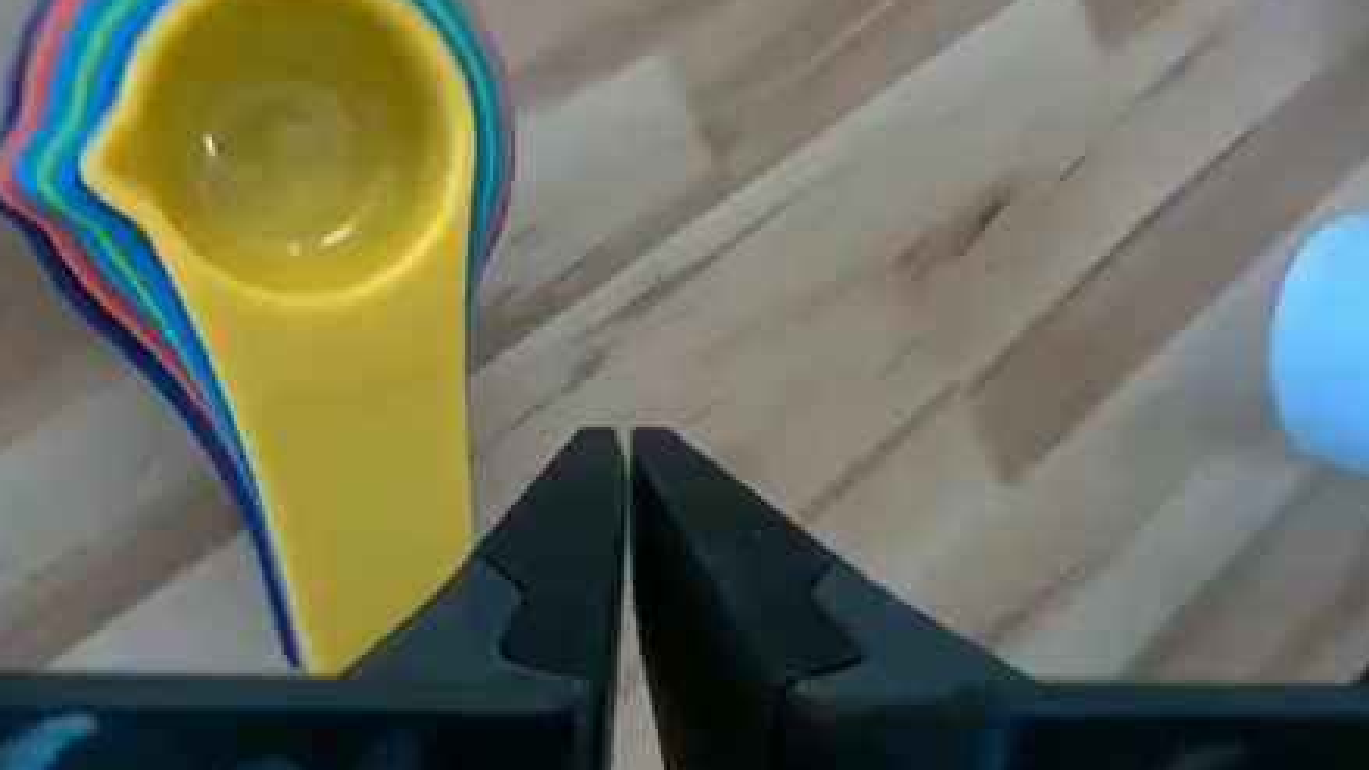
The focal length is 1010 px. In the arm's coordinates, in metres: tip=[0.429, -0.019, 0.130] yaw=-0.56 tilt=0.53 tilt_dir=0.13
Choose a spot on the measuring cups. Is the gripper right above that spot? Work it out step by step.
Measuring cups: at (263, 169)
Going straight down, the gripper lands at: (446, 410)
Gap right in the image ≈ -0.029 m
Gap up in the image ≈ 0.040 m
Image right, in the arm's axes = (cos(yaw), sin(yaw)) = (cos(-0.56), sin(-0.56)) = (0.847, -0.531)
Image up, in the arm's axes = (-sin(yaw), cos(yaw)) = (0.531, 0.847)
Move = gap right × image right + gap up × image up = -0.029 × (0.847, -0.531) + 0.040 × (0.531, 0.847) = (-0.003, 0.049) m
Target = tip + move = (0.429, -0.019) + (-0.003, 0.049) = (0.426, 0.030) m
Length of the move = √((-0.003)² + 0.049²) = 0.049 m
Lined up (within 0.02 m)? 0.049 ≥ 0.02, so no
